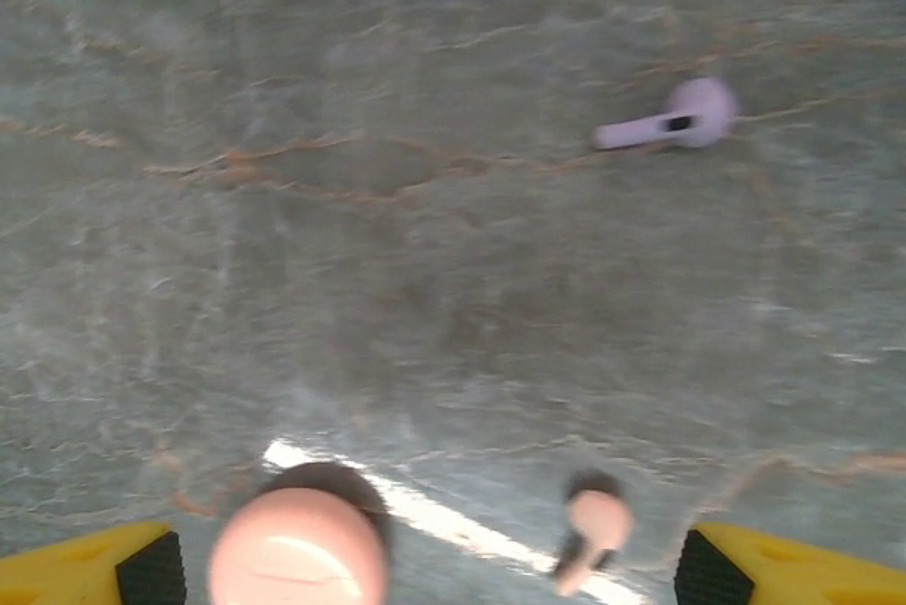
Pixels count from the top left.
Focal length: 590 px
**Would a small pan to the right move the pink earbud located at (591, 531) closer to the edge of the picture?
A: no
B: yes**
A: no

**Does moving the pink case located at (299, 576) to the image centre require decreasing its x-coordinate?
A: yes
B: no**
B: no

